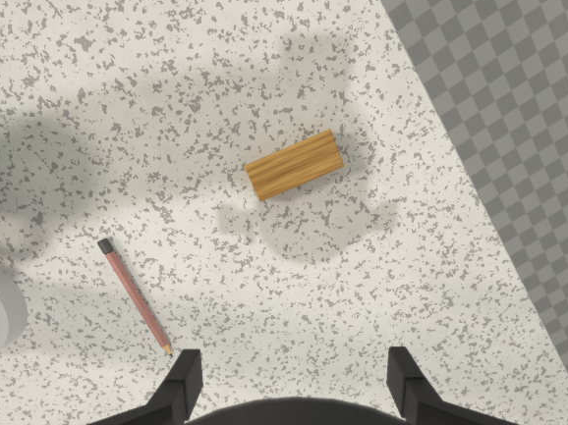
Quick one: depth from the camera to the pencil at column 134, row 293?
about 0.232 m
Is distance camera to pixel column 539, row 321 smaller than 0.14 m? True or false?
false
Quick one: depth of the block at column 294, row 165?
about 0.202 m
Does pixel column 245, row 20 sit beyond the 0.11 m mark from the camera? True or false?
true
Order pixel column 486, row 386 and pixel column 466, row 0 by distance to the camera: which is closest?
pixel column 486, row 386
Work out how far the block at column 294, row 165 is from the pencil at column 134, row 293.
about 0.174 m
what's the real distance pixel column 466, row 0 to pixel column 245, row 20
about 0.916 m
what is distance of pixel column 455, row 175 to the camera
about 0.220 m
